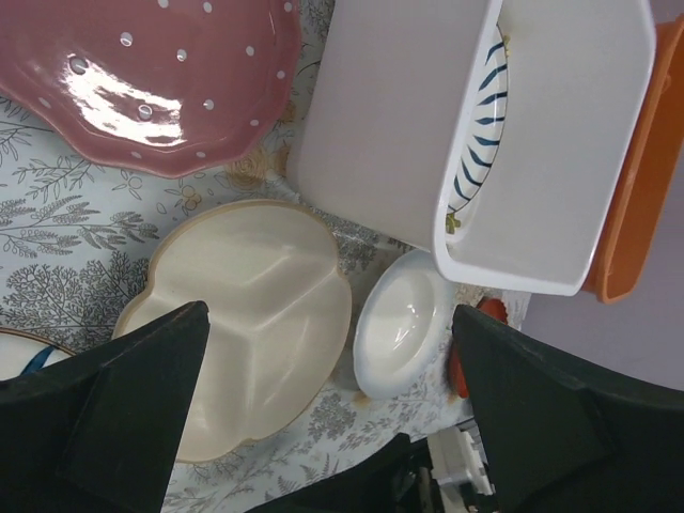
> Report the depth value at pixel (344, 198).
approximately 0.292 m
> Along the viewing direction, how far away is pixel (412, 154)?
approximately 0.237 m
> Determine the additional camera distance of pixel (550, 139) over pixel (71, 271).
approximately 0.235 m
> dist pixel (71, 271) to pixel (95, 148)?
approximately 0.080 m
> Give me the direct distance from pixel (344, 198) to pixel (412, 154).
approximately 0.068 m
